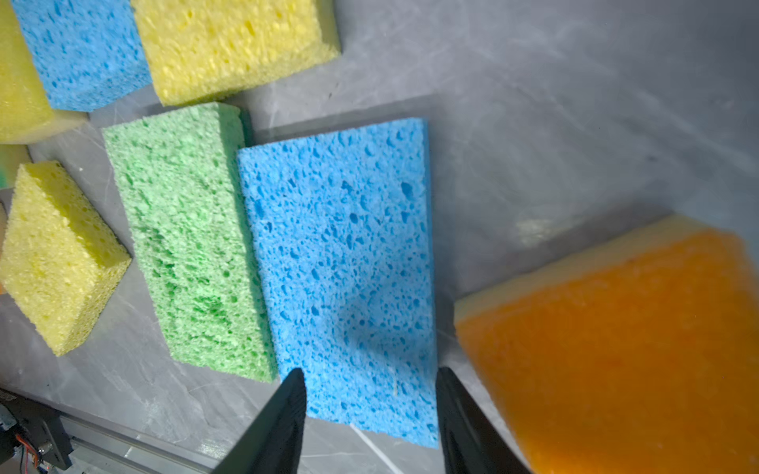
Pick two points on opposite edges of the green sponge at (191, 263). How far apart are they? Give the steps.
True size ≈ 11.5 cm
Edge pixels: (170, 112), (206, 366)
Apparent size = √((206 - 170)² + (366 - 112)²) = 257 px
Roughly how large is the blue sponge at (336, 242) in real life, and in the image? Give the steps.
True size ≈ 11.9 cm
Edge pixels: (332, 133), (344, 423)
Apparent size = √((344 - 332)² + (423 - 133)²) = 290 px
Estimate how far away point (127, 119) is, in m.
0.14
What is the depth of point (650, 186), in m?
0.08
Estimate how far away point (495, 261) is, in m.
0.10
